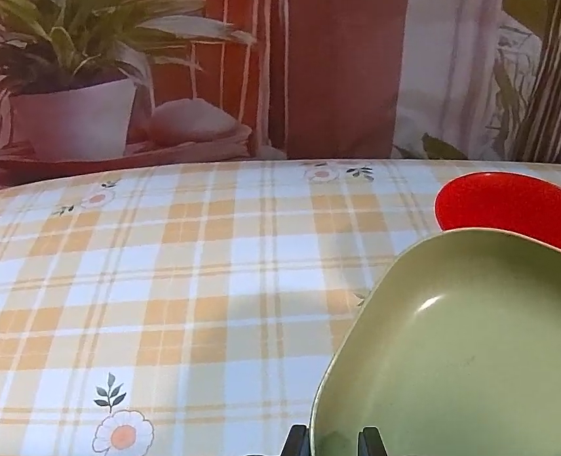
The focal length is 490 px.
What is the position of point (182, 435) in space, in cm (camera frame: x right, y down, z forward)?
(-4.9, 9.7, 21.7)

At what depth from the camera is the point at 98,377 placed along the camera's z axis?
247 mm

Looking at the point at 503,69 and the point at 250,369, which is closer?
the point at 250,369

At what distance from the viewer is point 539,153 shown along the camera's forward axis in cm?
51.7

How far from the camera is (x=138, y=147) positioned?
1.692 ft

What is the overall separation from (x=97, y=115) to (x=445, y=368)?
44.3cm

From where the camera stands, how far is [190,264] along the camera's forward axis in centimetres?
32.0

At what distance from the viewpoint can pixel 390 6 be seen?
1.424ft

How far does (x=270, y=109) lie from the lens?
1.666ft

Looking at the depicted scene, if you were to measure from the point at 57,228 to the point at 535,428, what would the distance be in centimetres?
35.5

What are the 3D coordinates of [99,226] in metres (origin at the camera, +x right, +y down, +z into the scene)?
(-0.141, -0.006, 0.364)

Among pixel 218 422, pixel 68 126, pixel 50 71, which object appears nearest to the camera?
pixel 218 422

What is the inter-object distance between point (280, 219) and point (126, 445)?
197mm

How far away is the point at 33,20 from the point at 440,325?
0.472 meters

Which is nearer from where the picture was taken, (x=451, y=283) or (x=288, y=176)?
(x=451, y=283)

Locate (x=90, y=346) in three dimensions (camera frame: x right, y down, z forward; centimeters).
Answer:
(-11.2, 6.4, 26.5)

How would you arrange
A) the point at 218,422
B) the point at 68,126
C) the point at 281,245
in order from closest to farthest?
the point at 218,422 → the point at 281,245 → the point at 68,126

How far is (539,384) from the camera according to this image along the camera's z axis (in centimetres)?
17.1

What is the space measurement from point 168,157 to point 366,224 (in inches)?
10.45

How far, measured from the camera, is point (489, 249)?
0.639 ft

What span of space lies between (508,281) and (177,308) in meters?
0.187

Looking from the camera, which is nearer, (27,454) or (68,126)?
(27,454)

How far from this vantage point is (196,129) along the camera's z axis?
0.514 m
